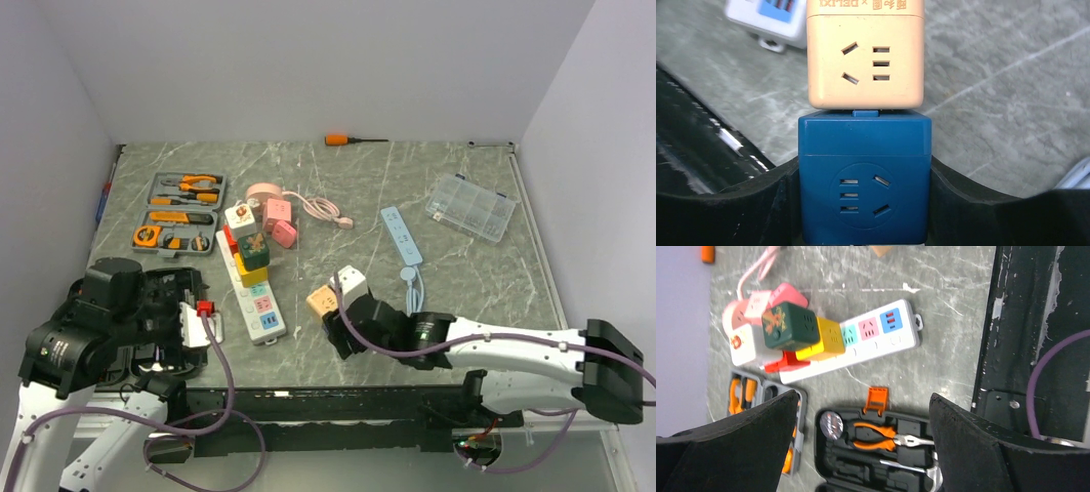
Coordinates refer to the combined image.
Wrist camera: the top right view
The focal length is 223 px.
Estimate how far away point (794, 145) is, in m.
0.240
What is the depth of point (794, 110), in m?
0.239
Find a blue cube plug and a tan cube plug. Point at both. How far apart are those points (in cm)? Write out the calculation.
Blue cube plug: pixel (865, 179), depth ≈ 9.8 cm
Tan cube plug: pixel (865, 56), depth ≈ 10.0 cm
Offset across the image ≈ 5.5 cm
Depth offset = 10.0 − 9.8 = 0.2 cm
Total distance = √(offset across the image² + depth offset²) = √(5.5² + 0.2²) = 5.5 cm
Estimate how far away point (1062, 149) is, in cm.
21.8
